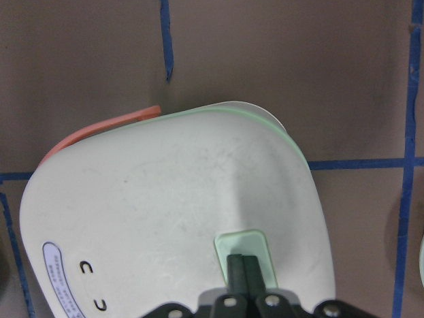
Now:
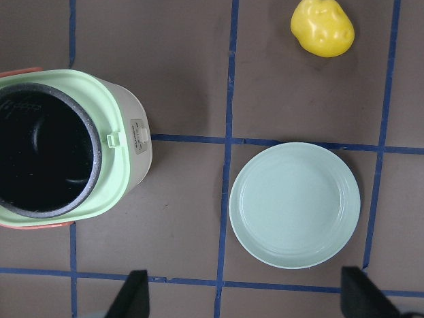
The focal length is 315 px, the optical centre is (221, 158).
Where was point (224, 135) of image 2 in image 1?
[402, 155]
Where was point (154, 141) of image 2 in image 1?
hidden
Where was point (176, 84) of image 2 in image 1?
[326, 87]
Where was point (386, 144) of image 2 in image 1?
out of view
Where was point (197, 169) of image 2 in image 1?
[360, 207]
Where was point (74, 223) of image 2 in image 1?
hidden
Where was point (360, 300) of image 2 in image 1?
on the gripper
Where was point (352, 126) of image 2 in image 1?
out of view
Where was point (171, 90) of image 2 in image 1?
[319, 96]
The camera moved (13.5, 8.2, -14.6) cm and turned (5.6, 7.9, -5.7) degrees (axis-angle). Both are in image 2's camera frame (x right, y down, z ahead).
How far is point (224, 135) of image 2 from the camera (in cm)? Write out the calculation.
Match in image 1: (402, 155)
Lens distortion: small
With the camera's turn undone = (402, 155) rotated by (-5.6, -7.9, 5.7) degrees = (347, 200)
Shift in x = 347 − 224 = 123 px
Pixels from centre = 347 − 221 = 126 px
Depth = (focal length × move right − pixels from centre × move ahead) / shift = (315 × 13.5 − 126 × (-14.6)) / 123 = (4252.5 − (-1839.6)) / 123 = 6092.1 / 123 = 49.5 cm
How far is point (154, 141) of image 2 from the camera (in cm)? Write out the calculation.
Match in image 1: hidden, so can't triangulate
Estimated depth ≈ 49.7 cm
